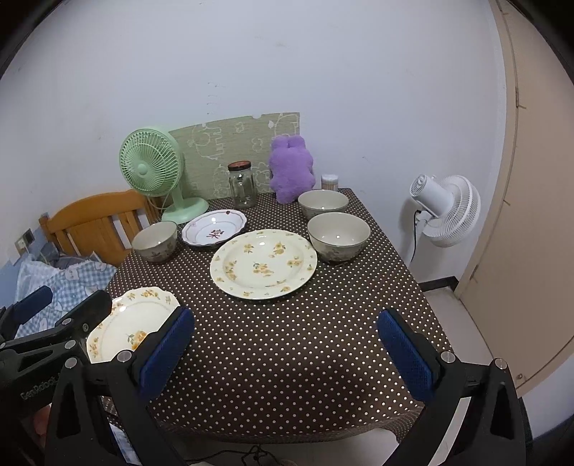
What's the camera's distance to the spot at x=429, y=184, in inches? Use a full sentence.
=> The depth of the spot at x=429, y=184 is 23.5 inches.
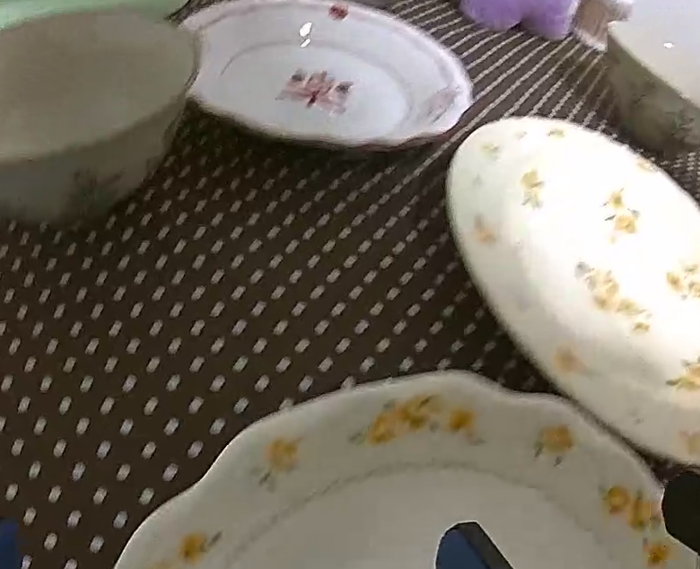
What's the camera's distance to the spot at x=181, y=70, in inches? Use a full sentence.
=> The depth of the spot at x=181, y=70 is 8.2 inches.
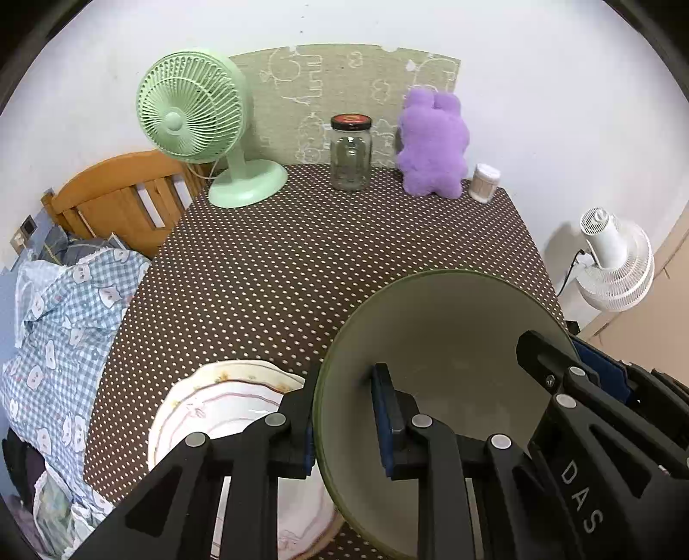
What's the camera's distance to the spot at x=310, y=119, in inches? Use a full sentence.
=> The depth of the spot at x=310, y=119 is 17.8 inches.
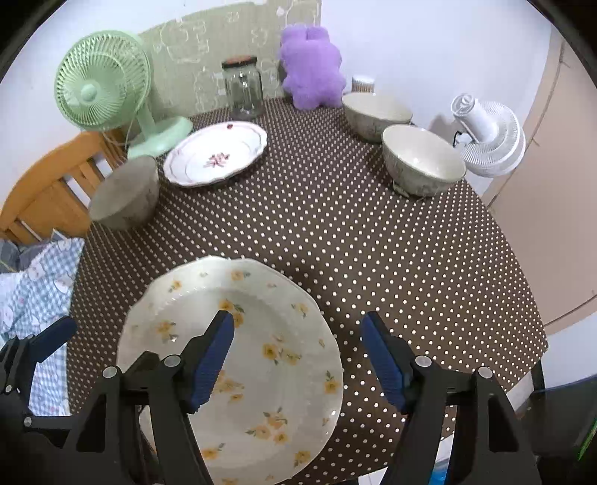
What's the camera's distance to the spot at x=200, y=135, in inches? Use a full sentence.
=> The depth of the spot at x=200, y=135 is 13.8 inches.
